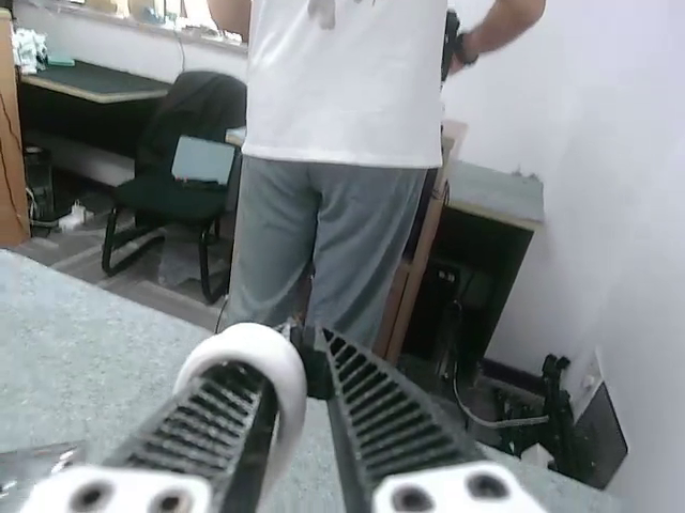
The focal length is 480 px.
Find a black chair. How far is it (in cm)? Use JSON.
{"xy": [161, 197], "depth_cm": 175.7}
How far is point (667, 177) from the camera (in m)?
1.26
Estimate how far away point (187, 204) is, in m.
1.73
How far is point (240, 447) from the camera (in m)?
0.09
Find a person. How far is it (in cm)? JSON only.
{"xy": [331, 140], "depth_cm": 79.3}
